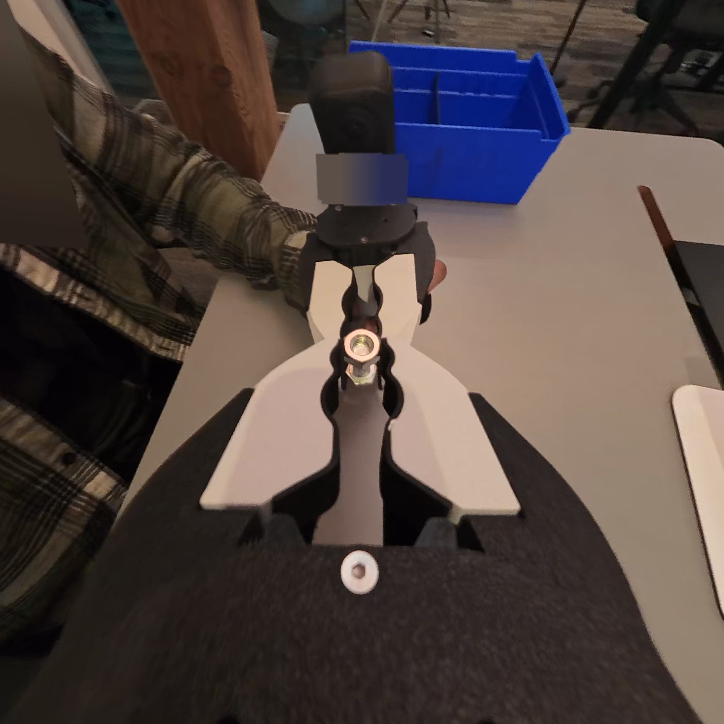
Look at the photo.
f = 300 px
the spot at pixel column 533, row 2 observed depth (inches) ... 113
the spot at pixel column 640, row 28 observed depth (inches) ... 103
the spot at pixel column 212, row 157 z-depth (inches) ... 14
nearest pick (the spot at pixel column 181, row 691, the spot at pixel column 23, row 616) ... spot at pixel column 181, row 691
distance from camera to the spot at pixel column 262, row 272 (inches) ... 14
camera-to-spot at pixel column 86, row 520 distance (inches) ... 12
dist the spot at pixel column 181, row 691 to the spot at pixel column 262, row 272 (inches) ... 14
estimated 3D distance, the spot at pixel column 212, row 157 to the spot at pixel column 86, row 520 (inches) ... 16
